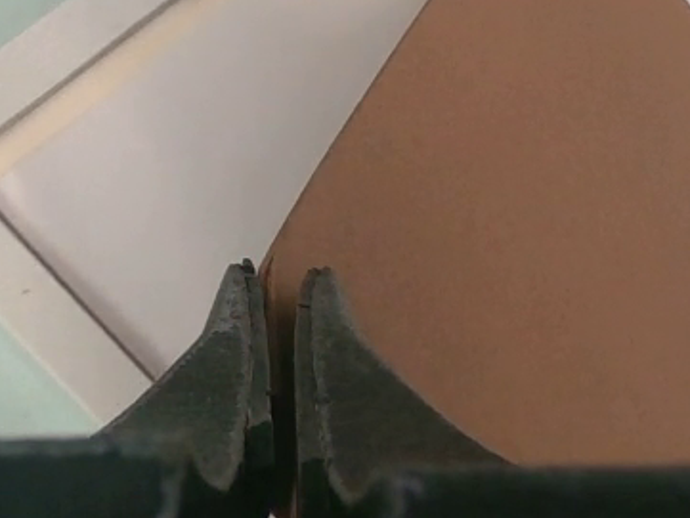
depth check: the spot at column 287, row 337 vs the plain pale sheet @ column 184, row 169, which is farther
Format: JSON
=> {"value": "plain pale sheet @ column 184, row 169"}
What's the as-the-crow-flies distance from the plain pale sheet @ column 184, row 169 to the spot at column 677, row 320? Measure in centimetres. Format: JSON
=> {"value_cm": 16.9}
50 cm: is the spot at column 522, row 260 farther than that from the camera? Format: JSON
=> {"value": false}
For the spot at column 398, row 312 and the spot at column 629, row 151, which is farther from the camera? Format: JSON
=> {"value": "spot at column 629, row 151"}
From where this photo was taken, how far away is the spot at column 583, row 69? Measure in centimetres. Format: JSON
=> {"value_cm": 28.3}
